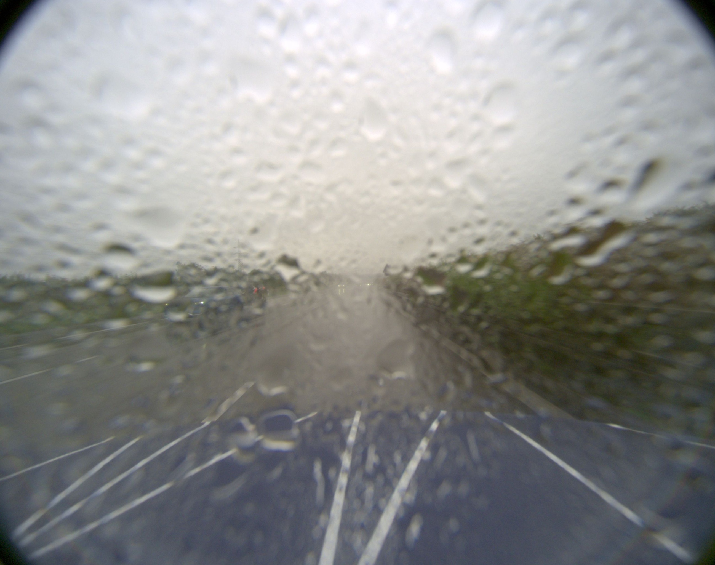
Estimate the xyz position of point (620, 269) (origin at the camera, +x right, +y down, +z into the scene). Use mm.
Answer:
(3950, -246, 3788)

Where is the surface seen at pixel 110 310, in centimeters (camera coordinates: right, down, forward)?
(-1690, 171, 1705)

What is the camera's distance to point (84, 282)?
17655 mm

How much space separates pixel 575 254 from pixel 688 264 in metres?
1.12

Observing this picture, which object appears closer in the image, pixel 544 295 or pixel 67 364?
pixel 544 295

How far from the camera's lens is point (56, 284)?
15934mm

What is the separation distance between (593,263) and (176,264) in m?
34.2

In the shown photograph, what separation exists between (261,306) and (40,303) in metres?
11.8

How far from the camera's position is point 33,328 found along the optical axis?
460 inches

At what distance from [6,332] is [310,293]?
2137cm

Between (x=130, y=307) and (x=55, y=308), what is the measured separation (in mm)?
4078

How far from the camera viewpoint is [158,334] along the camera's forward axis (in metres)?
9.37

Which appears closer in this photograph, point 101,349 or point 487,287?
point 487,287

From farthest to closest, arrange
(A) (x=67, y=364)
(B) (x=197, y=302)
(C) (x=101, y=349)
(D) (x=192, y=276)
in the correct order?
(D) (x=192, y=276), (B) (x=197, y=302), (C) (x=101, y=349), (A) (x=67, y=364)

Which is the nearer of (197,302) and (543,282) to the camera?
(543,282)

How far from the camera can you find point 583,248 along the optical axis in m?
3.77

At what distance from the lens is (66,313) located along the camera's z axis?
1490 centimetres

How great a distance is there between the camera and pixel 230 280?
36.0 meters

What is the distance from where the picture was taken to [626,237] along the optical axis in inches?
144

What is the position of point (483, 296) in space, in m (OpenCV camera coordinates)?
(2.56, 0.23, 5.16)

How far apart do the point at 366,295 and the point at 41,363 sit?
1099 centimetres

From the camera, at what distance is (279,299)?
846 inches

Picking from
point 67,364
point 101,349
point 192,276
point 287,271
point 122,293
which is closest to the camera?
point 67,364
